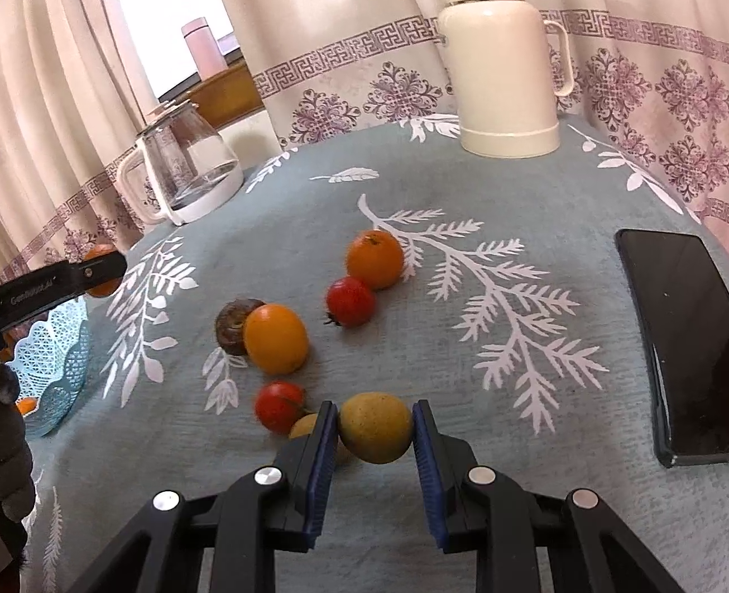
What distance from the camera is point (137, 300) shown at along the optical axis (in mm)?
361

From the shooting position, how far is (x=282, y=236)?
33.5 cm

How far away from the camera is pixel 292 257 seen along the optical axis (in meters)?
0.296

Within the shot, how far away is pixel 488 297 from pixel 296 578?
6.96 inches

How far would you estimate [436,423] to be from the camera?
0.146 metres

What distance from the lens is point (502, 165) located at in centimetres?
32.1

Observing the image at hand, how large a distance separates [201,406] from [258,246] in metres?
0.186

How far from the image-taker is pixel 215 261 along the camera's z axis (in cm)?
35.2

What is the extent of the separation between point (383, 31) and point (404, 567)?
65.7 centimetres

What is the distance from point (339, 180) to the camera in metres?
0.393

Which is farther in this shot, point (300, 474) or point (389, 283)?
point (389, 283)

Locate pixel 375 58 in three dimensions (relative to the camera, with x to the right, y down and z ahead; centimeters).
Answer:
(1.6, -41.9, 50.0)

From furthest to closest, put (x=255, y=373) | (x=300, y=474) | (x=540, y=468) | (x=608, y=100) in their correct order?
(x=608, y=100)
(x=255, y=373)
(x=540, y=468)
(x=300, y=474)

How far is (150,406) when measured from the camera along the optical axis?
214mm

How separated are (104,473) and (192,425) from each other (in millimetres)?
96

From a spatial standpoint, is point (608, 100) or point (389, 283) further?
point (608, 100)

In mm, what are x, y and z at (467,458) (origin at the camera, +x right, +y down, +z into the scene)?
(27, 42, 81)

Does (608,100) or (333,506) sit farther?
(608,100)

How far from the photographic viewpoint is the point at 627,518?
0.269 feet

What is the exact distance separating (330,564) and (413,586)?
0.035 m

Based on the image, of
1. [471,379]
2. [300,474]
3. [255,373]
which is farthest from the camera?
[255,373]

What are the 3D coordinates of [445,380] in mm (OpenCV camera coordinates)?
(39, 41, 161)

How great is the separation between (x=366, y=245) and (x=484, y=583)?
195 mm
